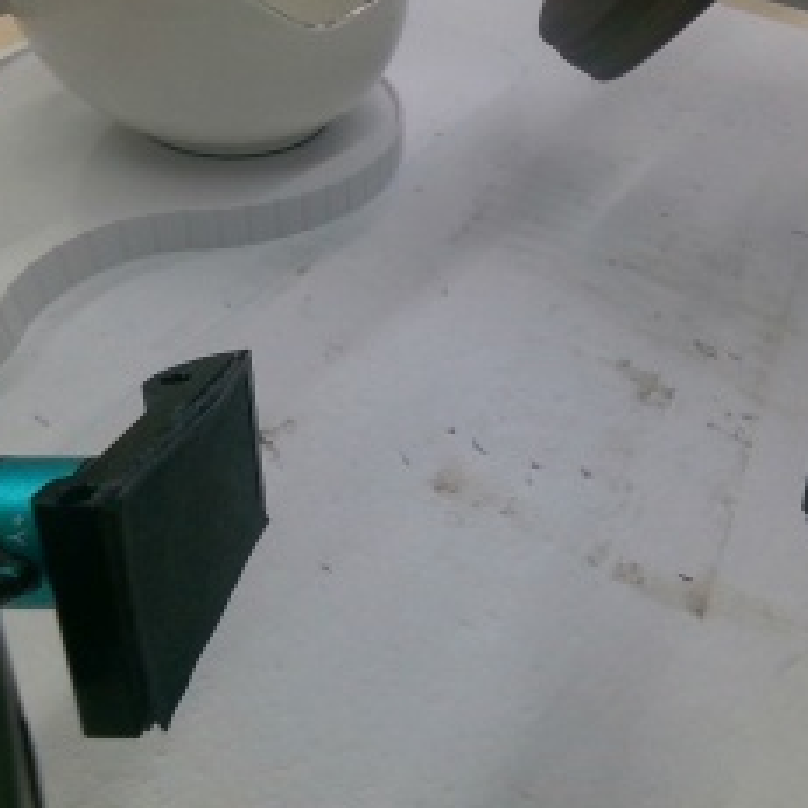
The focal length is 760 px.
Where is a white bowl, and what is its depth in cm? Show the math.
Location: (225, 57)
Edge pixels: (43, 61), (386, 61)
Apparent size = 386 − 43 = 343 px
Physical size ≈ 11.1 cm
Depth = focal length × physical size ÷ apparent size = 760 × 11.1 ÷ 343 = 24.6 cm
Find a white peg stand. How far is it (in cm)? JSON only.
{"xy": [85, 201], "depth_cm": 25.0}
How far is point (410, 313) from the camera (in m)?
0.253
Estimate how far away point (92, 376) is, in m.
0.212
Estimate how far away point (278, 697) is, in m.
0.151
